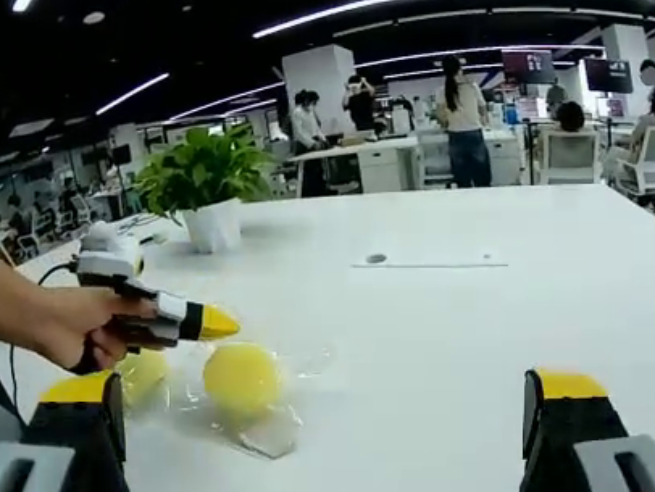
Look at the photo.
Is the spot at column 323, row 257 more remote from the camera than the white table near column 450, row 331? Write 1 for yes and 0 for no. 1
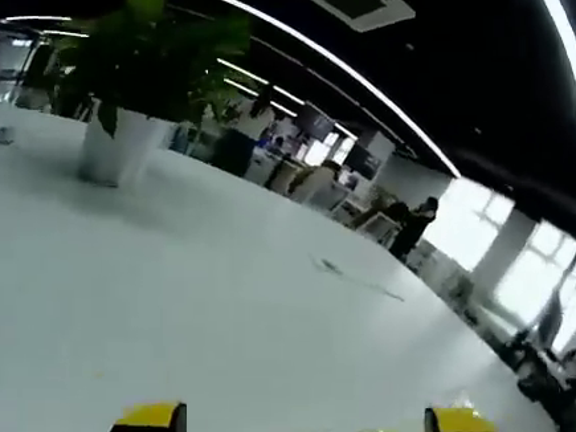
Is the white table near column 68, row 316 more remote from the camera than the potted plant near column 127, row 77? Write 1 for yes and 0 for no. 0
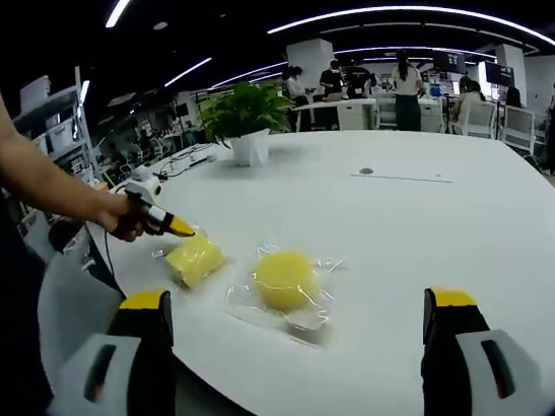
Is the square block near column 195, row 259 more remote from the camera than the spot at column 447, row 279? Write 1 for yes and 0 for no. 1
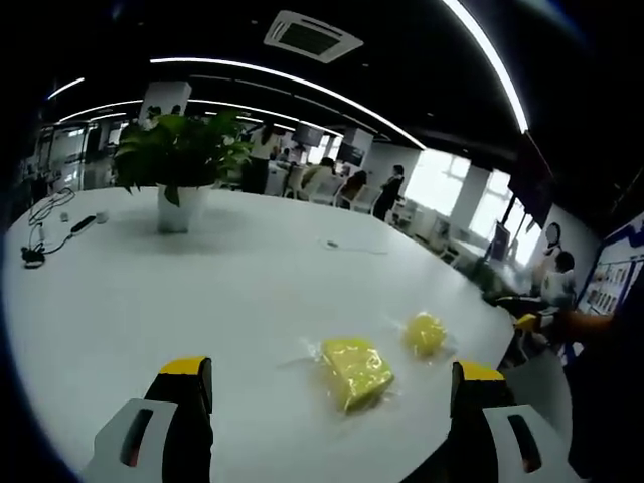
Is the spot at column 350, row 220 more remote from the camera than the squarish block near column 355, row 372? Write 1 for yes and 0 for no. 1
